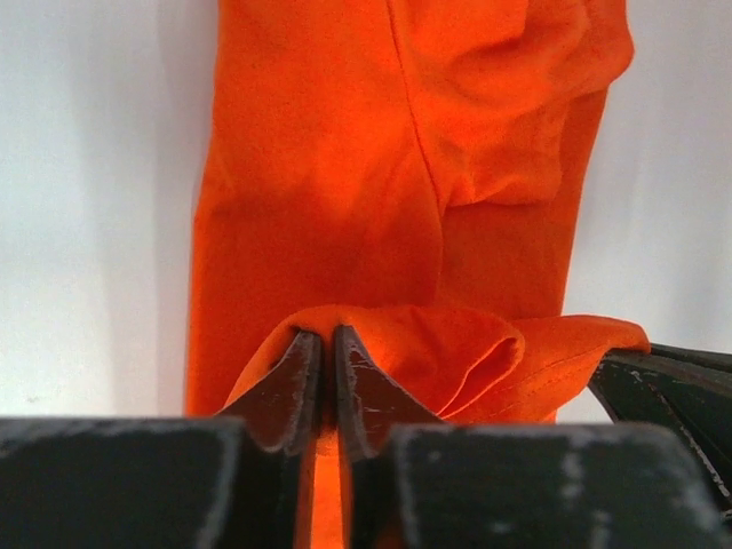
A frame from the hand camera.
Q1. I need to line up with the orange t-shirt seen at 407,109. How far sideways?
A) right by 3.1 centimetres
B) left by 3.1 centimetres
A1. A) right by 3.1 centimetres

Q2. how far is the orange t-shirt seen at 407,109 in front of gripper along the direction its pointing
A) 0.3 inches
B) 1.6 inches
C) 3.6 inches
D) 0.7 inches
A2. C) 3.6 inches

